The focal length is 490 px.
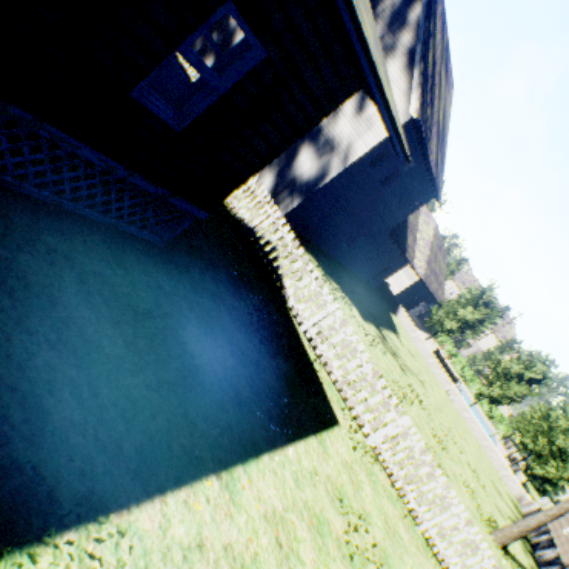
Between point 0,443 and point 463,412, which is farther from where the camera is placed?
point 463,412

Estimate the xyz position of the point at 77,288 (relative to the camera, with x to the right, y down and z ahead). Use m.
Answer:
(-2.63, 0.07, 6.36)

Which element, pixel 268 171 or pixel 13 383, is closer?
pixel 13 383

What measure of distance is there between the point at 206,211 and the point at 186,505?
209 inches

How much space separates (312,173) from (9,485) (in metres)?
19.2

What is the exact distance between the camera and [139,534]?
4656mm

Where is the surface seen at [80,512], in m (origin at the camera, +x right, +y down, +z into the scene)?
(-1.78, 2.00, 4.21)

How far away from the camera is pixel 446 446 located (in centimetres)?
2308

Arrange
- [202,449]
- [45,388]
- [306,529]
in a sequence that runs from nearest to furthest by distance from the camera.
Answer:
[45,388]
[202,449]
[306,529]

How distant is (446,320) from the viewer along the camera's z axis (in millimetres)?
40582

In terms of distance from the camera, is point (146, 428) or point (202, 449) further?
point (202, 449)

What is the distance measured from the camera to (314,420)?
34.3ft

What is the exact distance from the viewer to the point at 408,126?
20.9 metres

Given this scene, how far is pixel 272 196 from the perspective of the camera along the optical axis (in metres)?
22.2

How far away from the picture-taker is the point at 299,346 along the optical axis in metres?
12.8

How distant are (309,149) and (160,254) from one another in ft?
46.6

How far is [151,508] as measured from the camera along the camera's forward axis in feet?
16.4

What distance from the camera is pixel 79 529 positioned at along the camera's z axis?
4.16m

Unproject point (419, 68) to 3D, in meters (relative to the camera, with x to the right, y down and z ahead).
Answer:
(5.37, -8.52, 20.15)

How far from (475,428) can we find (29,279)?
3799cm

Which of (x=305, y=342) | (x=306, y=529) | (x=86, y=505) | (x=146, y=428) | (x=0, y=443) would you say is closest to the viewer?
(x=0, y=443)

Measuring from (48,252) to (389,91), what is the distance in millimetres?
5468

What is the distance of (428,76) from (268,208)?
11.4 metres
